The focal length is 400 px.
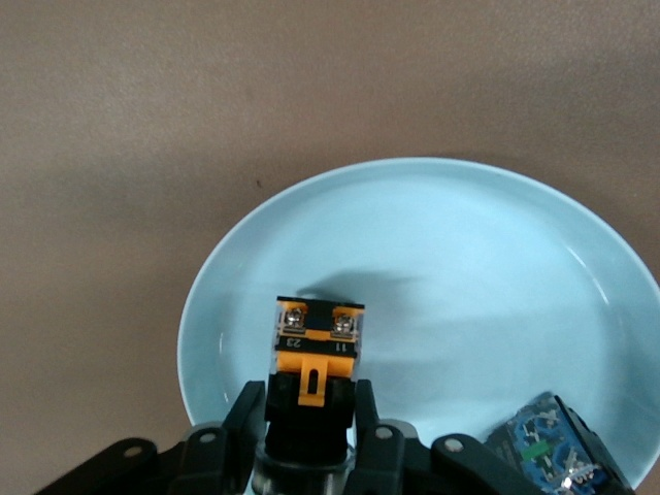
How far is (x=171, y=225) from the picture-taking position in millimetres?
163

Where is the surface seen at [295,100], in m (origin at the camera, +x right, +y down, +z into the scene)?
(-0.013, -0.053, 0.140)

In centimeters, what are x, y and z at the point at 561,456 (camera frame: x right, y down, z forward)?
(8.2, 7.4, 14.3)

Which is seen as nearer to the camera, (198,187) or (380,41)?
(380,41)

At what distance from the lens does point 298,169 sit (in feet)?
0.488

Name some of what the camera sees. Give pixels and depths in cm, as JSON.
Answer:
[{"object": "blue plate", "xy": [433, 249], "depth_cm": 14.8}]

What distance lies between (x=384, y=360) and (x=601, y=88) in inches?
4.87

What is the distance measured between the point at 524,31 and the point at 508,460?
6.06 inches

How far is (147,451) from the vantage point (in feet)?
0.357

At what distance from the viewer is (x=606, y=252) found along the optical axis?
0.130 m

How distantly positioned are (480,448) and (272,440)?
0.209ft

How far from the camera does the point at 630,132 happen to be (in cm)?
12.8

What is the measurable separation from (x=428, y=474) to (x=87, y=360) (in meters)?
0.170

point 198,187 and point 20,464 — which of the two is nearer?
point 198,187

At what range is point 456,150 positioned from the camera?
13.8cm

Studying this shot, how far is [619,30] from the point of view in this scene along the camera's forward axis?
0.120 meters

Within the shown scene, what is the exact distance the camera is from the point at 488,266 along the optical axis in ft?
0.485
